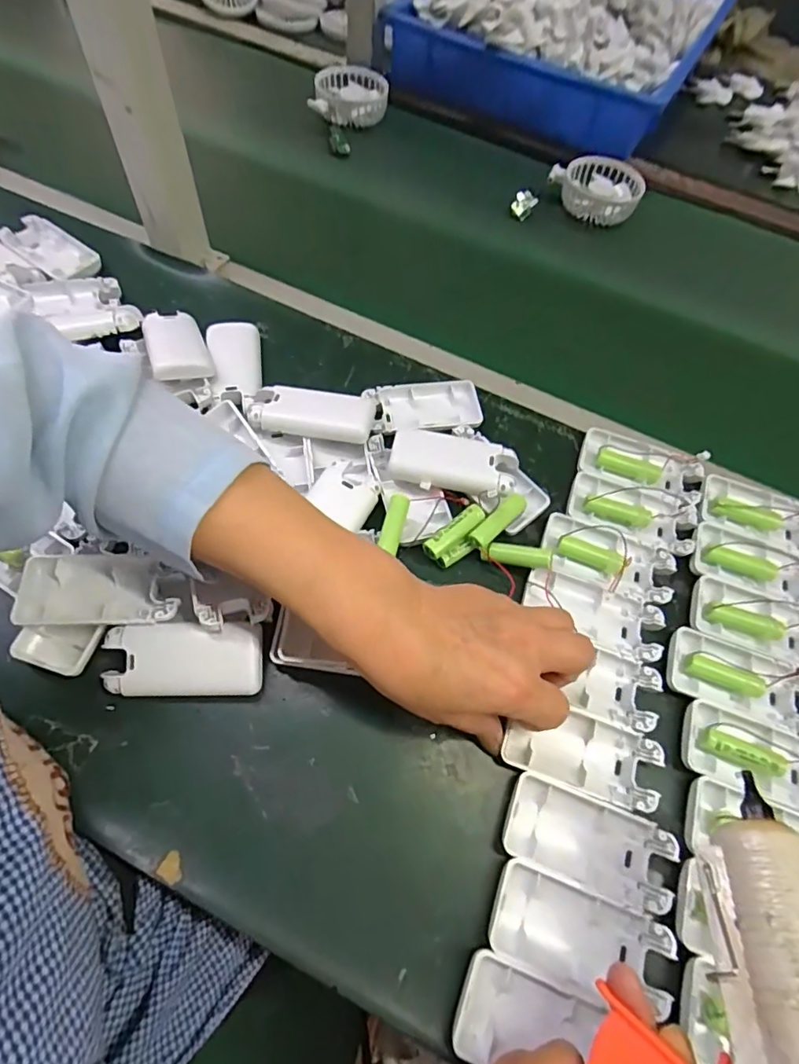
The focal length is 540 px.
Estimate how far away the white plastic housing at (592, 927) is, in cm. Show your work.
Endpoints: (499, 880), (675, 959)
Real span ≈ 10.3 cm
Apparent span = √((675 - 499)² + (959 - 880)²) = 193 px
Distance from the camera = focal length × real span / apparent span = 540 × 10.3 / 193 = 28.8 cm
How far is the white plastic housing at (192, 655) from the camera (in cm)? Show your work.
Endpoints: (101, 674), (263, 674)
Real span ≈ 10.0 cm
Apparent span = 263 - 101 = 162 px
Distance from the camera = focal length × real span / apparent span = 540 × 10.0 / 162 = 33.3 cm
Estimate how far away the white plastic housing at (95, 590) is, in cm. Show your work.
Endpoints: (14, 601), (179, 601)
Real span ≈ 10.4 cm
Apparent span = 179 - 14 = 165 px
Distance from the camera = focal length × real span / apparent span = 540 × 10.4 / 165 = 34.0 cm
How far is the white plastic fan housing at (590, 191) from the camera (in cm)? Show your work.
Endpoints: (547, 181), (644, 181)
Real span ≈ 11.3 cm
Apparent span = 644 - 547 = 97 px
Distance from the camera = focal length × real span / apparent span = 540 × 11.3 / 97 = 62.9 cm
